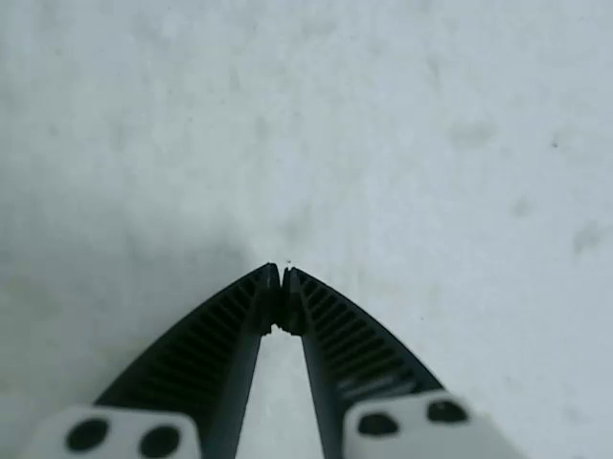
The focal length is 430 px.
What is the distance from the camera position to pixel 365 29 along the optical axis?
0.178 meters

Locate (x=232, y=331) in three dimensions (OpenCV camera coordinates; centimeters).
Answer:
(-2.0, 2.4, 10.0)

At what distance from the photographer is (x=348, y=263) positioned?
0.176 metres

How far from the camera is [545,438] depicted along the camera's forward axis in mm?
205

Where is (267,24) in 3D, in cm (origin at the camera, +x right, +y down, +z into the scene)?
(-1.9, -7.9, 16.6)

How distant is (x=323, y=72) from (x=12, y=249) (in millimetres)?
126

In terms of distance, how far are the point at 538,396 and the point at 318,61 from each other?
0.182 m

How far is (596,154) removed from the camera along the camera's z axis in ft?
0.694

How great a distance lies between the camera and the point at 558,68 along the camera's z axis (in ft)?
0.677

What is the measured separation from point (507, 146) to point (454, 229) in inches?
1.85

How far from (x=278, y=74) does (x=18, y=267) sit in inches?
4.42

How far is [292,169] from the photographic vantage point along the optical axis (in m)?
0.169

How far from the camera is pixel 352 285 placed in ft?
0.579

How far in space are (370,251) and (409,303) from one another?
1.13 inches

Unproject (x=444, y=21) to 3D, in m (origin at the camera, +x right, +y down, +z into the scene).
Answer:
(0.055, -0.091, 0.189)

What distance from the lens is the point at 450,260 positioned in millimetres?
190

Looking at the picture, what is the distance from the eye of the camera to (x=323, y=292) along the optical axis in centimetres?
11.8

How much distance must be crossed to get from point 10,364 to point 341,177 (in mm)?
131
